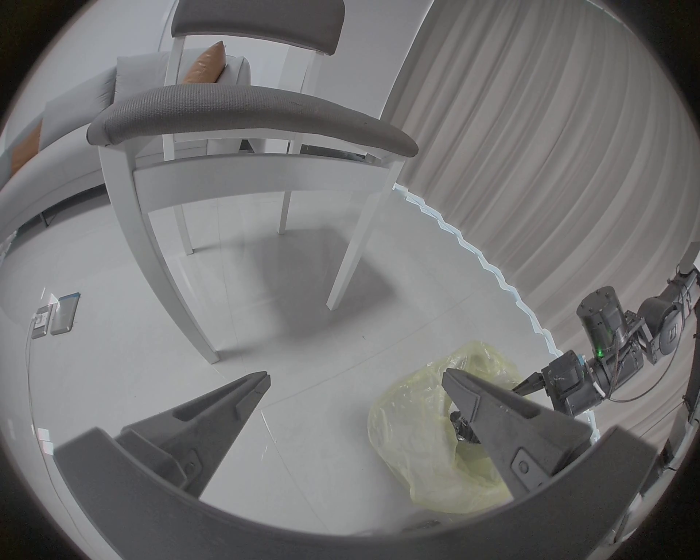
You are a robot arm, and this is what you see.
Check: the spot at pixel (498, 201) nearer than 0.4 meters to camera? Return JSON.
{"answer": false}

Check: the spot at pixel (412, 225) nearer than 3 meters to camera? Return JSON.
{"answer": true}

Check: the spot at pixel (417, 120) nearer than 3 meters to camera? Return JSON.
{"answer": true}

Check: the spot at pixel (500, 300) nearer than 1.9 meters to camera? Return JSON.
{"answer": true}

Check: the spot at pixel (510, 290) nearer than 0.63 meters to camera? Return JSON.
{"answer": false}

